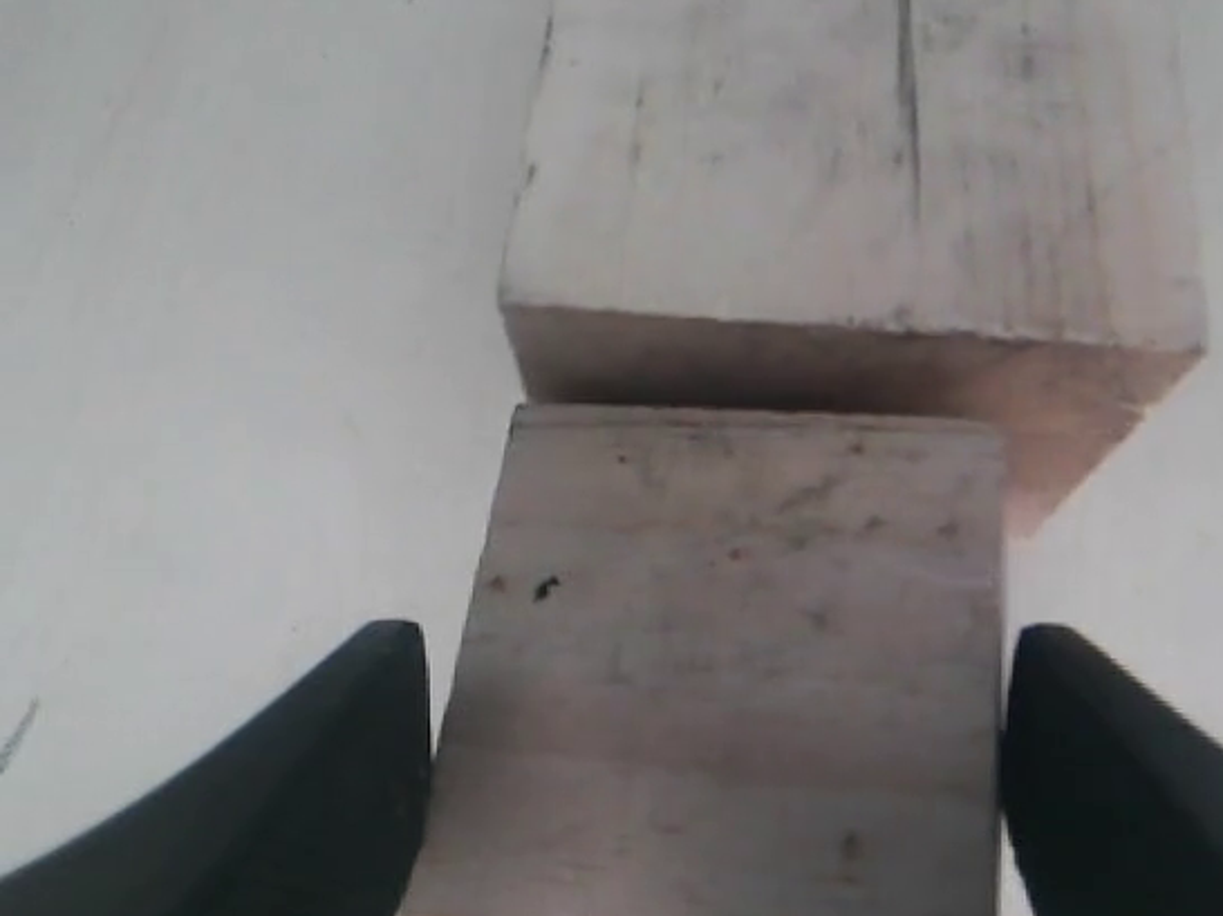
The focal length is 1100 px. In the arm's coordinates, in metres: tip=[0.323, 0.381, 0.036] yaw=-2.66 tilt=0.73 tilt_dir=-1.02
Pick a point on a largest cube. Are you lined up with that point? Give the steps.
Largest cube: at (863, 117)
Where the gripper would land if it went straight down: (708, 692)
Gap right in the image ≈ 0.017 m
Gap up in the image ≈ 0.063 m
Image right, in the arm's axes = (cos(yaw), sin(yaw)) = (cos(-2.66), sin(-2.66)) = (-0.886, -0.463)
Image up, in the arm's axes = (-sin(yaw), cos(yaw)) = (0.463, -0.886)
Move = gap right × image right + gap up × image up = 0.017 × (-0.886, -0.463) + 0.063 × (0.463, -0.886) = (0.014, -0.064) m
Target = tip + move = (0.323, 0.381) + (0.014, -0.064) = (0.337, 0.317) m
Distance to move = √(0.014² + (-0.064)²) = 0.066 m
Lined up (within 0.02 m)? 0.066 ≥ 0.02, so no
